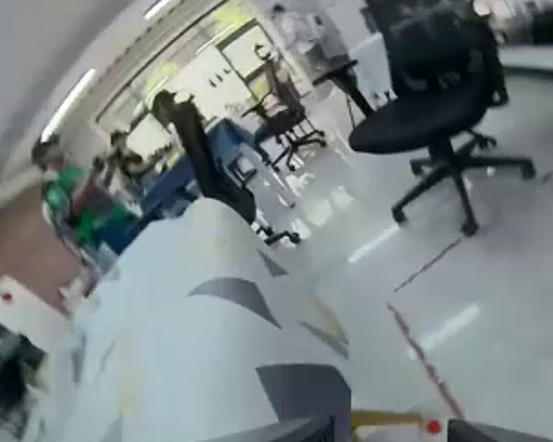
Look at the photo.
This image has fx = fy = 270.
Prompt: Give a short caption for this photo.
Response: Tilted view of a busy indoor workspace

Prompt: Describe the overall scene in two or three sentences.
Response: This is a tilted, blurry view of a bright indoor workspace with a glossy pale floor and black swivel chairs. A large white surface with grey angular shapes fills the lower part of the view. Several people are in the background, near a table with a blue covering.

Prompt: Determine the additional camera distance of the office chair at column 441, row 75 over the spot at pixel column 497, row 393. (Unit: metres) Reply in plain English.
Response: Around 0.57 m, I think.

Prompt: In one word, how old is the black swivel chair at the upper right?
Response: Unknown

